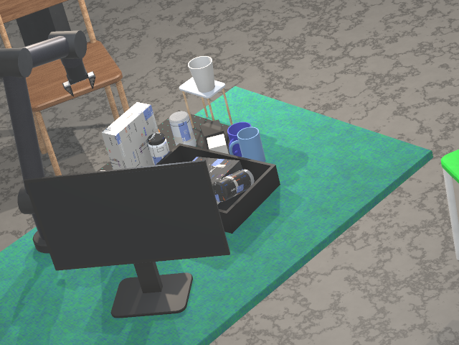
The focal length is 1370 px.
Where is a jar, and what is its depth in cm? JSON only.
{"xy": [232, 185], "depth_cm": 409.2}
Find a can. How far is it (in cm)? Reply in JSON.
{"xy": [182, 129], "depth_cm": 442.5}
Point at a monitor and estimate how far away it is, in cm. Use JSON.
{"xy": [133, 228], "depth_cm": 374.4}
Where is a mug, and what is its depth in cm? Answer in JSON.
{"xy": [249, 144], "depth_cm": 426.7}
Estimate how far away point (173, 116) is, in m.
4.439
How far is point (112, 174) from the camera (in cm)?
364.7
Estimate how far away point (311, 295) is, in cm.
521.5
